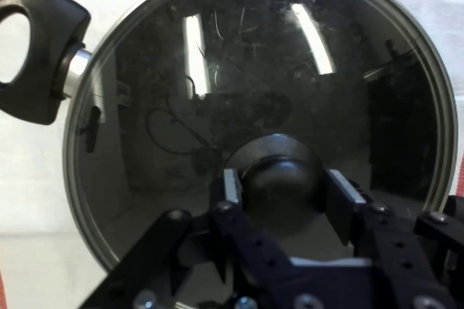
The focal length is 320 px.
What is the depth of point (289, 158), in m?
0.159
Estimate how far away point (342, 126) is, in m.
0.208
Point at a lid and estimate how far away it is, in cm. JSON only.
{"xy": [218, 76], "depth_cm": 19.8}
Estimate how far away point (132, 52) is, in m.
0.194
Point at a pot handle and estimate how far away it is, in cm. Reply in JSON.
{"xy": [29, 97], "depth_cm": 20.2}
